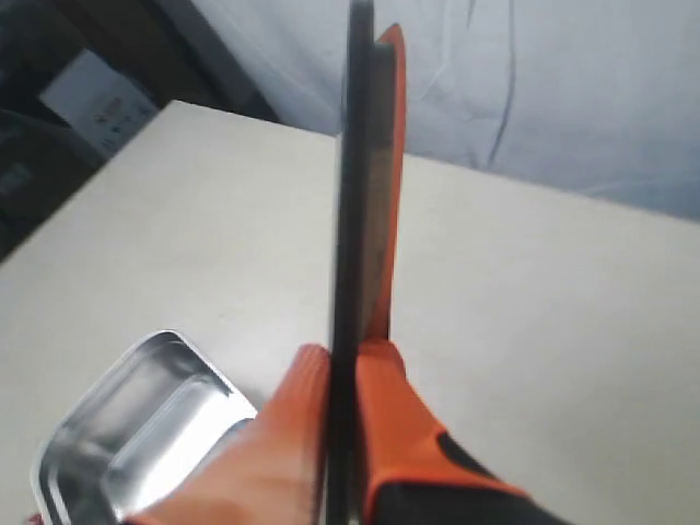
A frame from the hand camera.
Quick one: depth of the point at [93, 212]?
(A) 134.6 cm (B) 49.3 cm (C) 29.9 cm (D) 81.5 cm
(D)

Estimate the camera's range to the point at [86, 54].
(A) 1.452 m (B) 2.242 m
(A)

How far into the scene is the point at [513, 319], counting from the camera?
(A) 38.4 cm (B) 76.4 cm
(A)

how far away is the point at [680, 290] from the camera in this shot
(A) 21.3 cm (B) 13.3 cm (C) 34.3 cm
(C)

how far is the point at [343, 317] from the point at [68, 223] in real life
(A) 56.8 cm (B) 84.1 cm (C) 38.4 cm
(B)

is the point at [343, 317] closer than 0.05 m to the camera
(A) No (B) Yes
(A)

